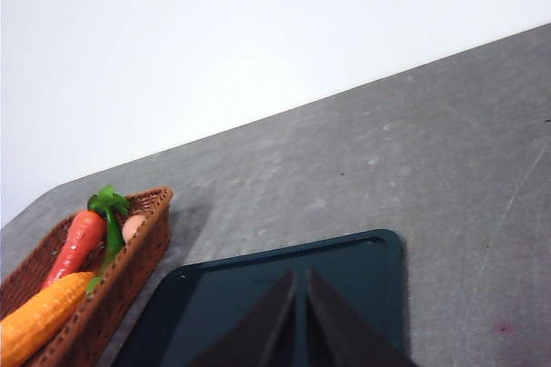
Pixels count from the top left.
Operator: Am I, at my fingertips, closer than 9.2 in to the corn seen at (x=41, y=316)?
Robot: Nope
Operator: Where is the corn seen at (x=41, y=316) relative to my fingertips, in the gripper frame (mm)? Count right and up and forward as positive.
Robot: [-269, -214, 246]
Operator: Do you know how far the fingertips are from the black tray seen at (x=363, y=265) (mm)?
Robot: 242
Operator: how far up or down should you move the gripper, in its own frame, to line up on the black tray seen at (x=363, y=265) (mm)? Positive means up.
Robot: -124
